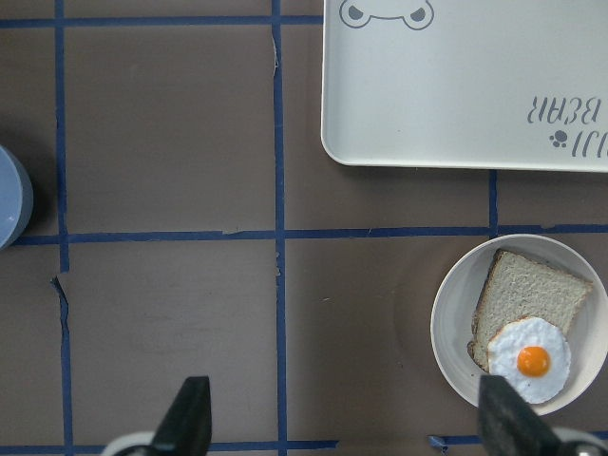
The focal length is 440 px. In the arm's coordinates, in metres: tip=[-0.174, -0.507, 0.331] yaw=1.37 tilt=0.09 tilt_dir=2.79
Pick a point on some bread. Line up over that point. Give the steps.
Bread: pixel (522, 289)
Spot straight below the gripper: (313, 277)
Offset right in the picture: about 0.226 m
Offset up in the picture: about -0.012 m
Picture right, in the arm's axes = (cos(yaw), sin(yaw)) = (cos(1.37), sin(1.37)) = (0.199, 0.980)
Picture up, in the arm's axes = (-sin(yaw), cos(yaw)) = (-0.980, 0.199)
Move = offset right * picture right + offset up * picture up = 0.226 * (0.199, 0.980) + (-0.012) * (-0.980, 0.199) = (0.057, 0.219) m
New position = tip + move = (-0.174, -0.507) + (0.057, 0.219) = (-0.117, -0.288) m
Length of the move = sqrt(0.057^2 + 0.219^2) = 0.226 m
Lined up before moving (within 0.02 m)? 0.226 >= 0.02, so no
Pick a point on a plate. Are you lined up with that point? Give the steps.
Plate: pixel (461, 287)
Spot straight below the gripper: (313, 277)
Offset right in the picture: about 0.164 m
Offset up in the picture: about -0.012 m
Picture right, in the arm's axes = (cos(yaw), sin(yaw)) = (cos(1.37), sin(1.37)) = (0.199, 0.980)
Picture up, in the arm's axes = (-sin(yaw), cos(yaw)) = (-0.980, 0.199)
Move = offset right * picture right + offset up * picture up = 0.164 * (0.199, 0.980) + (-0.012) * (-0.980, 0.199) = (0.044, 0.158) m
New position = tip + move = (-0.174, -0.507) + (0.044, 0.158) = (-0.130, -0.349) m
Length of the move = sqrt(0.044^2 + 0.158^2) = 0.164 m
Lined up (within 0.02 m)? 0.164 >= 0.02, so no
